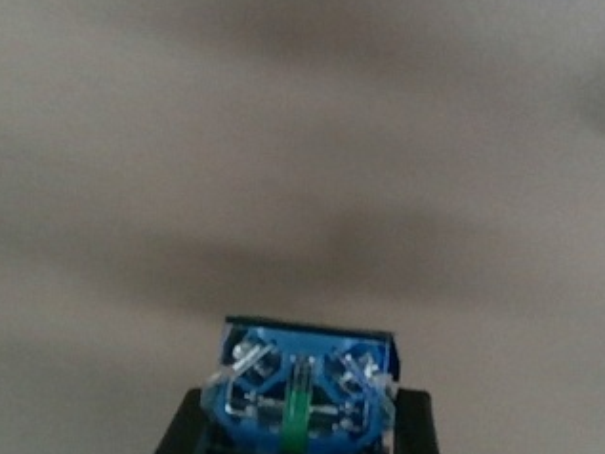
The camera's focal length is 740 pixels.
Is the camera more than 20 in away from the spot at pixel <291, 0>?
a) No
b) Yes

a)

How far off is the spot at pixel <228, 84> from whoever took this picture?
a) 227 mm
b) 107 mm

a)

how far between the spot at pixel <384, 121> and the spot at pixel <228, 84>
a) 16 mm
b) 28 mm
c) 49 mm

c)

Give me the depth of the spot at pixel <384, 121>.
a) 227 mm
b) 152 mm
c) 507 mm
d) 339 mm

a)

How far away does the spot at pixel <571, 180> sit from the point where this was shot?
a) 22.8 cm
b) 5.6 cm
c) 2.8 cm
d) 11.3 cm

a)

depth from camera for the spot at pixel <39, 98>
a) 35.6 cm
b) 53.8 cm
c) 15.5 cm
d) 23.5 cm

d)

